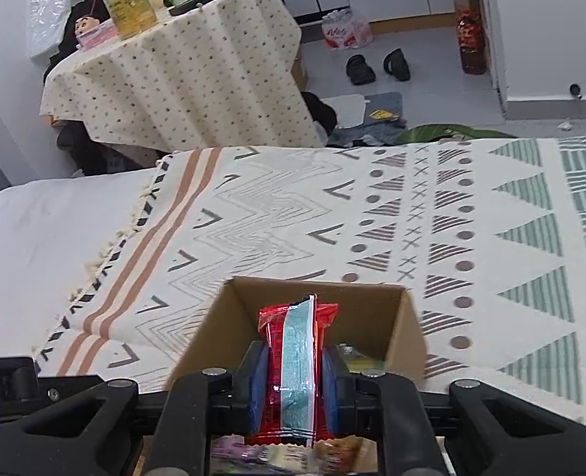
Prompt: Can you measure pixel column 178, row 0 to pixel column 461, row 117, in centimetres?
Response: 113.6 cm or so.

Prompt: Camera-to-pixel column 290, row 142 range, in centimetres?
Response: Looks like 98.2 cm.

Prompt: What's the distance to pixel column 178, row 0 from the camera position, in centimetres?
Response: 76.8 cm, roughly.

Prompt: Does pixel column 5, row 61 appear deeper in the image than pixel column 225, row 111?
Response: yes

